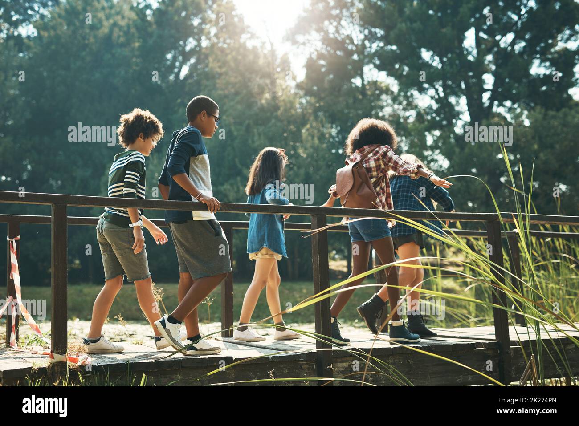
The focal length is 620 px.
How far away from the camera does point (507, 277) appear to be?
259 inches

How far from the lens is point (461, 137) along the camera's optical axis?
19.6 metres

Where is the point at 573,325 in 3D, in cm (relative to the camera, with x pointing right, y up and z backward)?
(88, -35, -192)

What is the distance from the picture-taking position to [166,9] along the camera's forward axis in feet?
88.5

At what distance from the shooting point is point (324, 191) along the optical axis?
2127cm

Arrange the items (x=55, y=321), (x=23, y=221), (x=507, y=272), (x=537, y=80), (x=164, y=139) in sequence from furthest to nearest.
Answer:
1. (x=164, y=139)
2. (x=537, y=80)
3. (x=23, y=221)
4. (x=55, y=321)
5. (x=507, y=272)

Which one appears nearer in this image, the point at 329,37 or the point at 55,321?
the point at 55,321

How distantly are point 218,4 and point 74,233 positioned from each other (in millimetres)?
10961

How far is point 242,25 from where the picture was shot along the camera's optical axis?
24.5 metres

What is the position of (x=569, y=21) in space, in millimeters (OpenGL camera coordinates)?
(8948, 6122, -19828)

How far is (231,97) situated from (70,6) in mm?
9057

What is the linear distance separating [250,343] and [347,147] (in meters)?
1.64

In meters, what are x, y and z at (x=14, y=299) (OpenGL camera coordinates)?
(-2.06, -0.65, -4.64)

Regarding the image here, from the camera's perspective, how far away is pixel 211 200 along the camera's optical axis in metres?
3.42

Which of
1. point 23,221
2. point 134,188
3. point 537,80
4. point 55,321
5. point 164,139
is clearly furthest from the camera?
point 164,139

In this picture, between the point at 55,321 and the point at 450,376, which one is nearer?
the point at 55,321

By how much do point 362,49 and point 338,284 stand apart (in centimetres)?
2098

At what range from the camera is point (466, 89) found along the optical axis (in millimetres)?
20500

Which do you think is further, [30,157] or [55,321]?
[30,157]

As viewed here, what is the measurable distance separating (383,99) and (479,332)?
1733cm

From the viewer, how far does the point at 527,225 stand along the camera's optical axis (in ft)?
7.50

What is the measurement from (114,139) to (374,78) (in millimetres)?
10434

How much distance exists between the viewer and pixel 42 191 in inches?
933
